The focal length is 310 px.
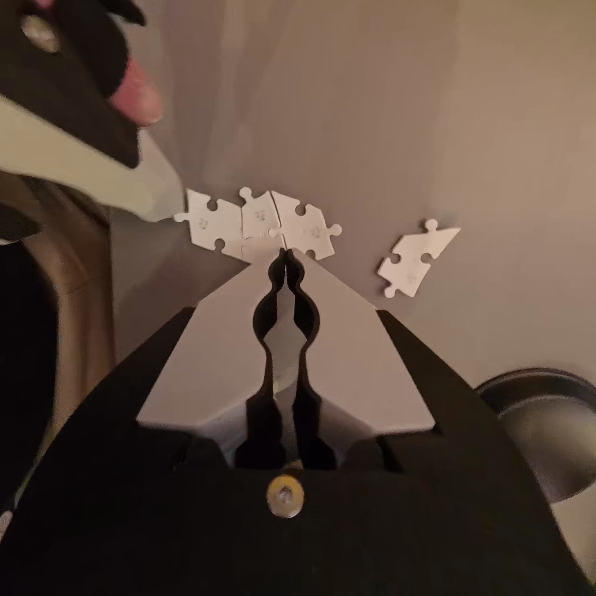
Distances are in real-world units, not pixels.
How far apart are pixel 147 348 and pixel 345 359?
0.051 m

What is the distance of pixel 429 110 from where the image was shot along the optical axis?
0.142m

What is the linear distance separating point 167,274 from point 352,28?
147 mm

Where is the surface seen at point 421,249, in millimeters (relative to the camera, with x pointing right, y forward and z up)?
(62, 161, 26)

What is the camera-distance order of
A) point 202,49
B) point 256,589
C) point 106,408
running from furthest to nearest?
point 202,49 > point 106,408 > point 256,589

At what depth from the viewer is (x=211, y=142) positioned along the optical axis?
146mm

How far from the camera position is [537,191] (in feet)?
0.501

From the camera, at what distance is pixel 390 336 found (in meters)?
0.088

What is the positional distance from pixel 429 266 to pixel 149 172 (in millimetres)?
135

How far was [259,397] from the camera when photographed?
0.071 m

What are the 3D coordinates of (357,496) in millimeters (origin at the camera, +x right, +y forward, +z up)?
(9, 52, -31)

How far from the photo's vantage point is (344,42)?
0.437 ft

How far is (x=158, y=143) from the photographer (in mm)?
147

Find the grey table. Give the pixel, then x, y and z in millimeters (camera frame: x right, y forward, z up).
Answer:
[436, 90], at (62, 139, 95)

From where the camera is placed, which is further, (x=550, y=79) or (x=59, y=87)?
(x=550, y=79)

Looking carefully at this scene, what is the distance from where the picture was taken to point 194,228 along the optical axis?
15.7cm

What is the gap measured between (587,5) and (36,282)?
298mm
